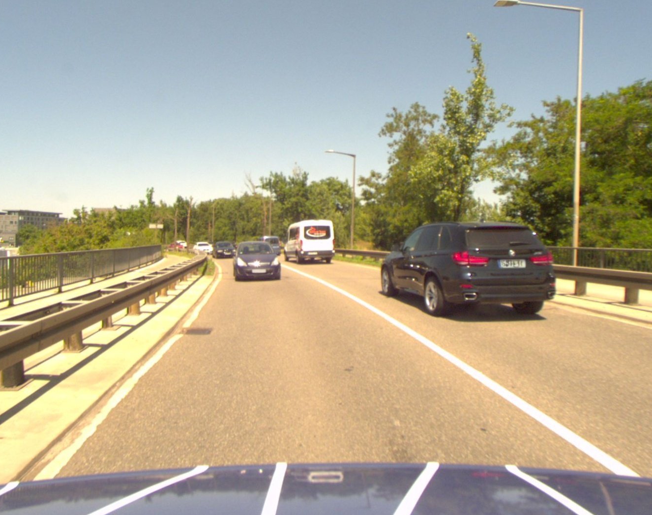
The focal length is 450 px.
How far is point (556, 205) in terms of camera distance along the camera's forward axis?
2087cm

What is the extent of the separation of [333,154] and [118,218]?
5320cm

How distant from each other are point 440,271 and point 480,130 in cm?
1775

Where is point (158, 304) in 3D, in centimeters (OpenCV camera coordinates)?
(-388, 108, 1000)

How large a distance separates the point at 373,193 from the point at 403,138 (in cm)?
650

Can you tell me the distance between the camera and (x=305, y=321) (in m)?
8.91

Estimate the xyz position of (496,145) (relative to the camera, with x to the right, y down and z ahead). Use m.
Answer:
(9.87, -6.67, 27.29)

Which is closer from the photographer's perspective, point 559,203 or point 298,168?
point 559,203

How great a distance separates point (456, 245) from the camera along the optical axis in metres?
7.91

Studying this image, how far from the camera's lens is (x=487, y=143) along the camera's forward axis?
23003mm

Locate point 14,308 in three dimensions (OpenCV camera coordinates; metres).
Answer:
(-6.68, 1.09, 9.01)

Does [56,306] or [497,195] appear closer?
[56,306]

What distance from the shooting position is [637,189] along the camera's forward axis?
1541 centimetres

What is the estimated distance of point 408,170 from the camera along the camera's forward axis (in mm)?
28247

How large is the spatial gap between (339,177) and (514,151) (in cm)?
5137

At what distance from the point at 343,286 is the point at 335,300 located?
3381mm

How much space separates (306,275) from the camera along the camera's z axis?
19698 mm

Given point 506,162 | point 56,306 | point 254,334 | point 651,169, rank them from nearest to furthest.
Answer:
point 254,334
point 56,306
point 651,169
point 506,162

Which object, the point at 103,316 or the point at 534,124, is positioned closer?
the point at 103,316

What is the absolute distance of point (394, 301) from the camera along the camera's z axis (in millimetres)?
10524

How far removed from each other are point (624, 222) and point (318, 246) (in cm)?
1377

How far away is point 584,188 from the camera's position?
54.8ft

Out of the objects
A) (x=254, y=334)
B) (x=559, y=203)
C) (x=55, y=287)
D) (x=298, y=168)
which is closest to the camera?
(x=254, y=334)
